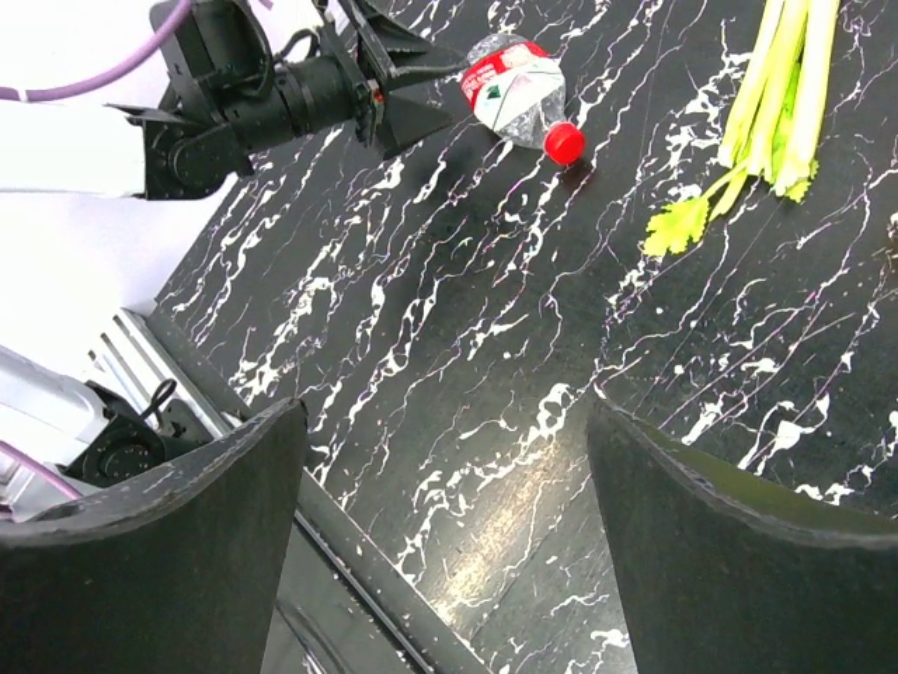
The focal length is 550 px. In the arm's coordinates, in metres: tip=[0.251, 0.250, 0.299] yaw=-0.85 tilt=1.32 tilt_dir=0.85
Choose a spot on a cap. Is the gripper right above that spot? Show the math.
Cap: pixel (566, 141)
Where the gripper would land: (637, 518)
Offset right in the picture ≈ -0.008 m
Offset up in the picture ≈ 0.299 m
Picture right, in the arm's axes = (cos(yaw), sin(yaw)) = (cos(-0.85), sin(-0.85)) = (0.660, -0.751)
Picture up, in the arm's axes = (-sin(yaw), cos(yaw)) = (0.751, 0.660)
Move = offset right · picture right + offset up · picture up = -0.008 · (0.660, -0.751) + 0.299 · (0.751, 0.660) = (0.219, 0.203) m
Target = tip + move = (0.251, 0.250) + (0.219, 0.203) = (0.470, 0.453) m
Distance to move = √(0.219² + 0.203²) = 0.299 m
Lined up (within 0.02 m)? 0.299 ≥ 0.02, so no
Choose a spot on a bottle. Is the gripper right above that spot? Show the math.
Bottle: pixel (512, 84)
Where the gripper would land: (637, 518)
Offset right in the picture ≈ -0.048 m
Offset up in the picture ≈ 0.373 m
Picture right, in the arm's axes = (cos(yaw), sin(yaw)) = (cos(-0.85), sin(-0.85)) = (0.660, -0.751)
Picture up, in the arm's axes = (-sin(yaw), cos(yaw)) = (0.751, 0.660)
Move = offset right · picture right + offset up · picture up = -0.048 · (0.660, -0.751) + 0.373 · (0.751, 0.660) = (0.248, 0.282) m
Target = tip + move = (0.251, 0.250) + (0.248, 0.282) = (0.499, 0.532) m
Distance to move = √(0.248² + 0.282²) = 0.376 m
Lined up (within 0.02 m)? 0.376 ≥ 0.02, so no
